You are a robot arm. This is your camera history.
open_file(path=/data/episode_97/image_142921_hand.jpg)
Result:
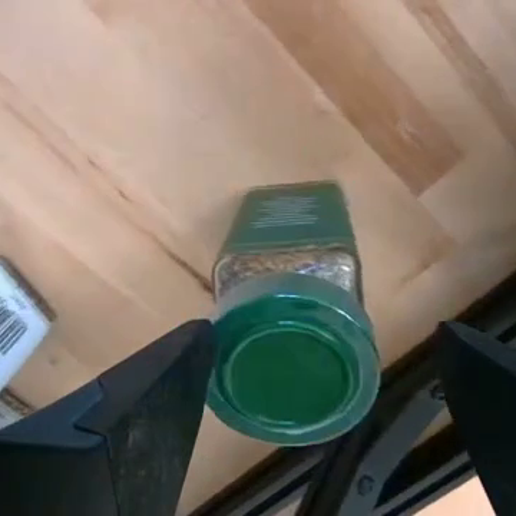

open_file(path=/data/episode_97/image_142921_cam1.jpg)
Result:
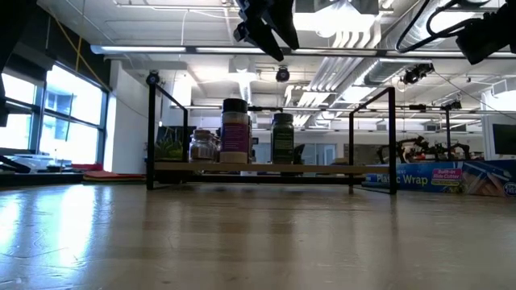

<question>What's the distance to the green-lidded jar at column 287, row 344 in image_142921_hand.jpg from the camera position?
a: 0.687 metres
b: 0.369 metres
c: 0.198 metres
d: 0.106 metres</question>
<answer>d: 0.106 metres</answer>
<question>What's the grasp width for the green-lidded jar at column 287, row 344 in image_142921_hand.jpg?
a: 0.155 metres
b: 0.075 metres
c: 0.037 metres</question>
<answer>c: 0.037 metres</answer>
